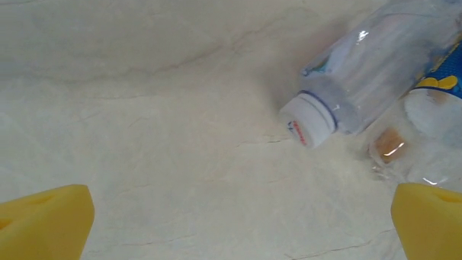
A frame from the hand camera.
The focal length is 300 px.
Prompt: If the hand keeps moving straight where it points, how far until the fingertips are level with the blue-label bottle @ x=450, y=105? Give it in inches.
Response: 3.8 inches

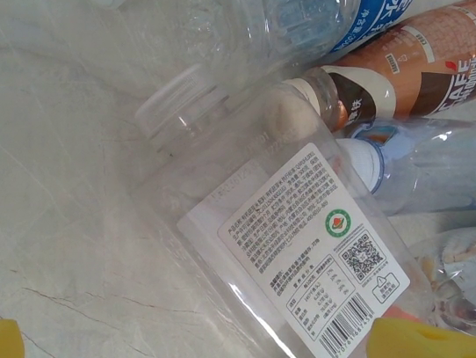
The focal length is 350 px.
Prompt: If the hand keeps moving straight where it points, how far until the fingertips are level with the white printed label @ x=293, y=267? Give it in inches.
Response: 2.0 inches

